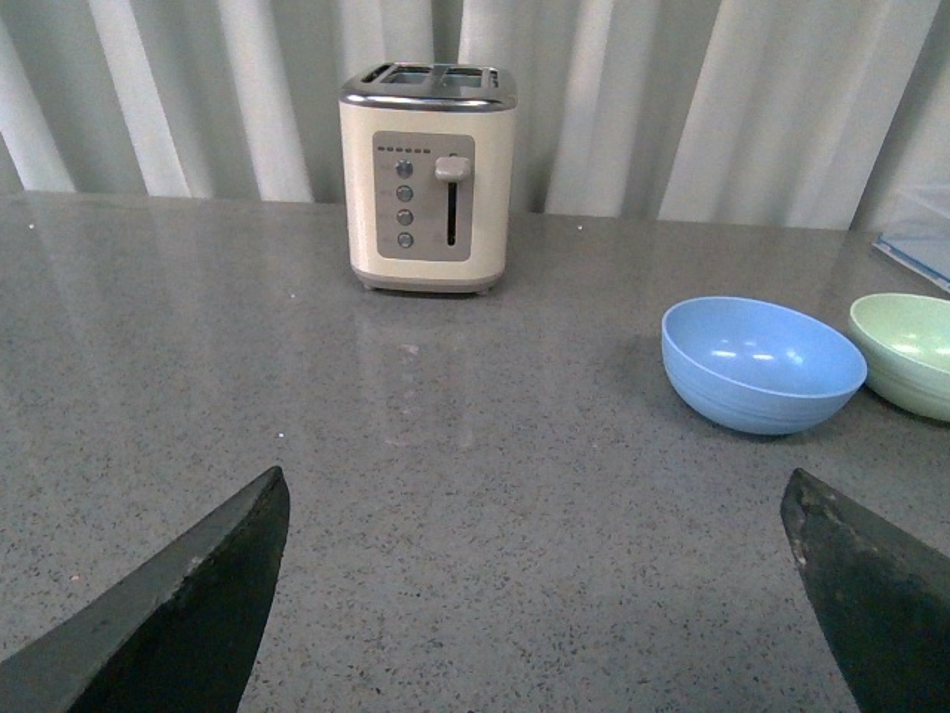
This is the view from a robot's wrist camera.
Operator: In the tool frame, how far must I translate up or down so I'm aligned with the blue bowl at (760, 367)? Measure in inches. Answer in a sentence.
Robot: The up/down move of the end effector in its own frame that lines it up with the blue bowl at (760, 367) is 6 in down.
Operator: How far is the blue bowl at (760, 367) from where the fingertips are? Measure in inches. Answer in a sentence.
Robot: The distance from the fingertips to the blue bowl at (760, 367) is 16 in.
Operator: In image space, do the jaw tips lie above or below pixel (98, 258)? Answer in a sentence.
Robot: In the image, the jaw tips are below pixel (98, 258).
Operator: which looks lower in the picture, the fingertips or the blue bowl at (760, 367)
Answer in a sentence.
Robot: In the picture, the fingertips appear lower than the blue bowl at (760, 367).
